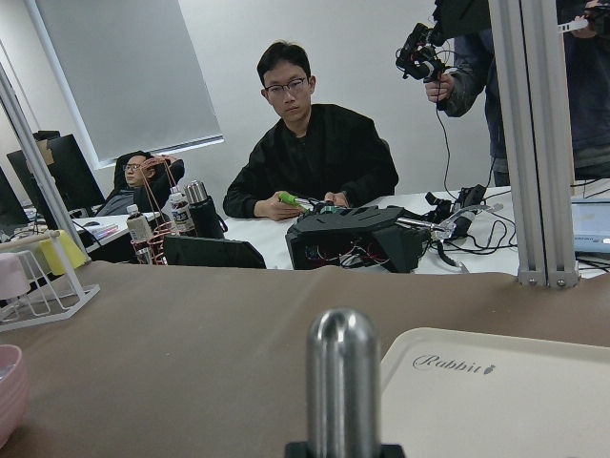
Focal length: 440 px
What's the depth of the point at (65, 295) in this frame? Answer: Estimated at 1.042 metres.
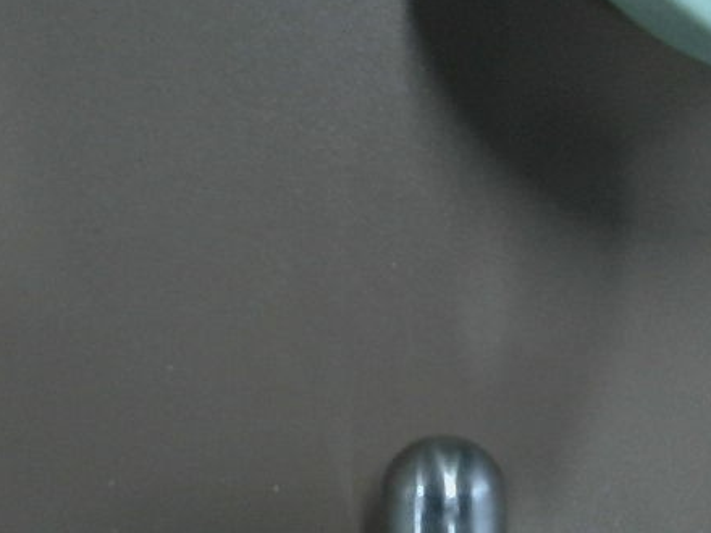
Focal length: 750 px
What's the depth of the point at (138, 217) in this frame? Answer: Estimated at 0.163 metres.
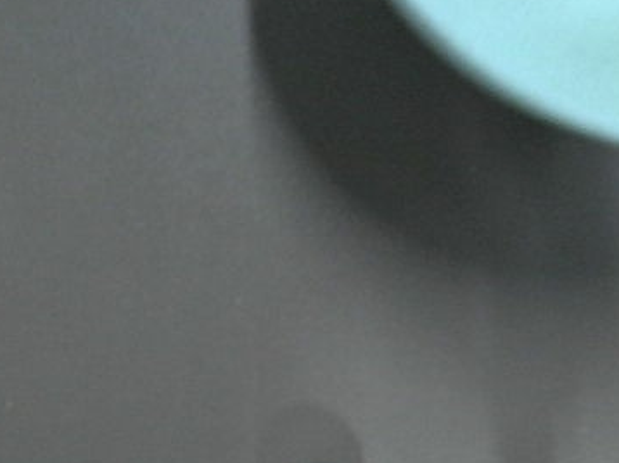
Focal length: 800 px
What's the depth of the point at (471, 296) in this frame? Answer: Estimated at 0.175 metres.
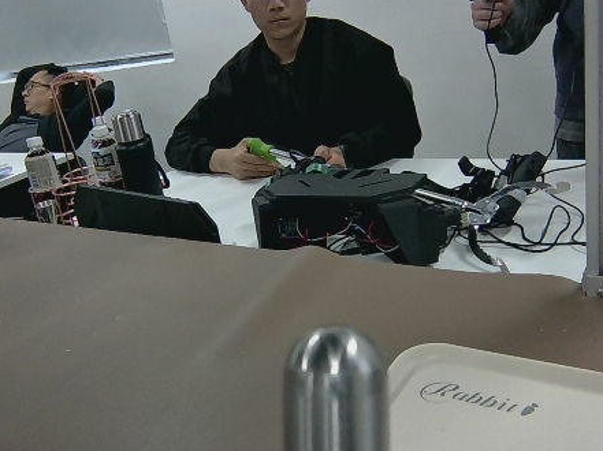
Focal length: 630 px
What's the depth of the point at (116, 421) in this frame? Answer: Estimated at 0.541 metres.
